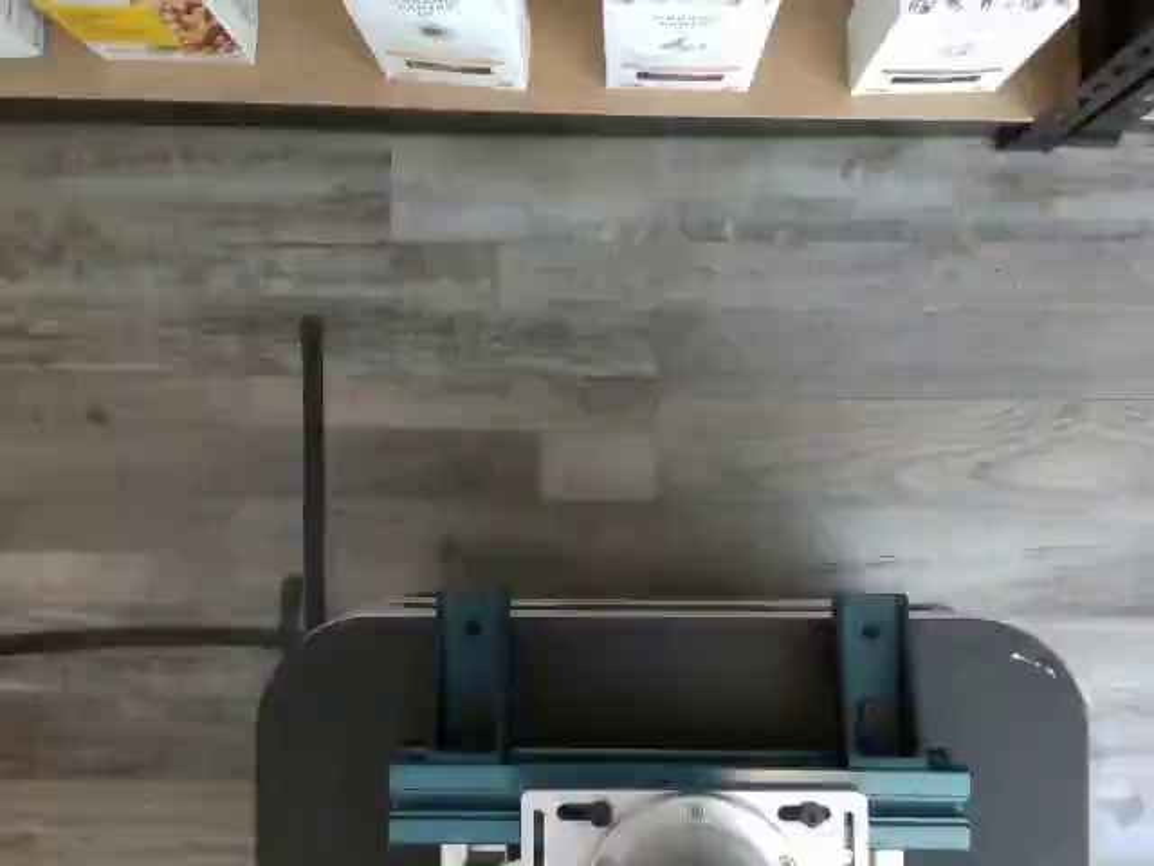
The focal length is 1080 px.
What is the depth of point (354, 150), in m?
1.000
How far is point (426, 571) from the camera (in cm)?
99.1
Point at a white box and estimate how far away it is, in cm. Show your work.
Position in the image: (911, 46)
Endpoints: (850, 47), (1039, 47)
Size in the image = 1039 - 850 = 189 px
Real size: about 14.5 cm
Distance = focal length * real size / size in the image = 1080 * 14.5 / 189 = 82.9 cm
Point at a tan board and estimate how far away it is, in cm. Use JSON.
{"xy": [314, 62], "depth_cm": 92.7}
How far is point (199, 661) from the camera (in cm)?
99.6
